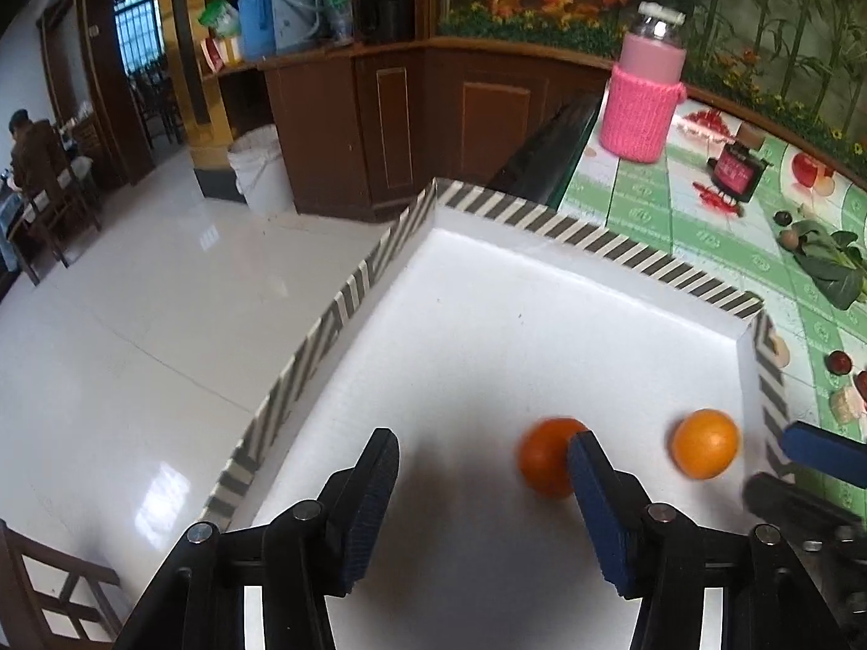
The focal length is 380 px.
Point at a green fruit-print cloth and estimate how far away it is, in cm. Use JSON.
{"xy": [691, 216], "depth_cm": 30.9}
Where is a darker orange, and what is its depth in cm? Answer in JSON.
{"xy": [544, 456], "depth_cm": 13.7}
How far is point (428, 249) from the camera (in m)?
0.221
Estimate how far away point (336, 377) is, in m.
0.165
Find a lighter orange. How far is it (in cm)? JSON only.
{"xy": [704, 445], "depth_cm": 14.3}
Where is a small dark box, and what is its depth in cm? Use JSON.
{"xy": [736, 171], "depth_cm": 32.6}
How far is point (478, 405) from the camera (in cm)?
17.0
